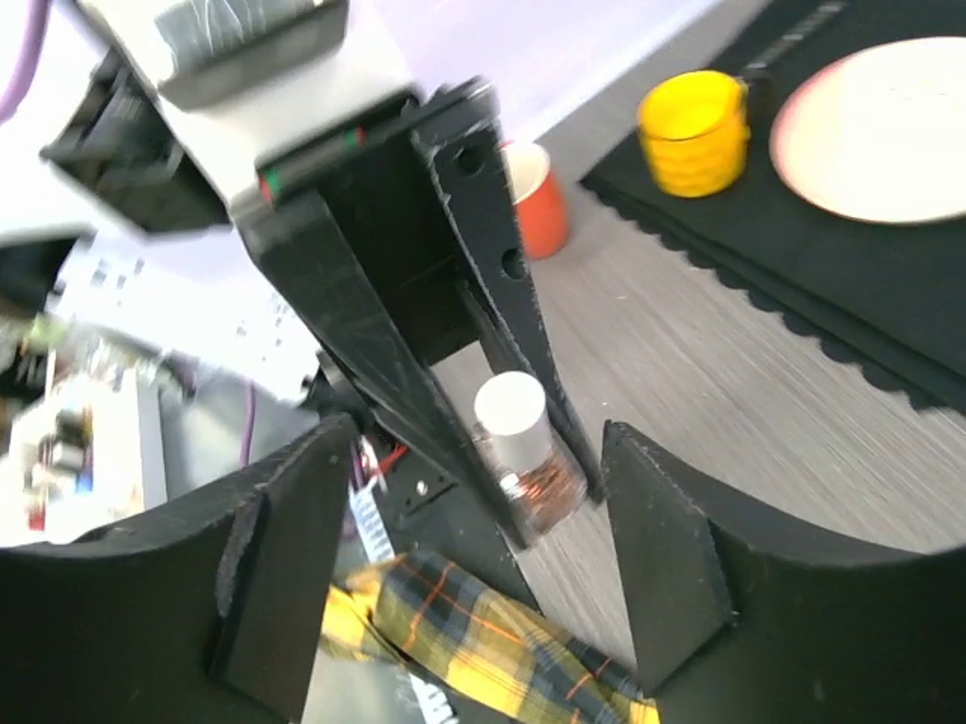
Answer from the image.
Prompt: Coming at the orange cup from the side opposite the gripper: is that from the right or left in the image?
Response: right

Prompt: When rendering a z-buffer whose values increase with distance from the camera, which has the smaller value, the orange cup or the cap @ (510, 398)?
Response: the cap

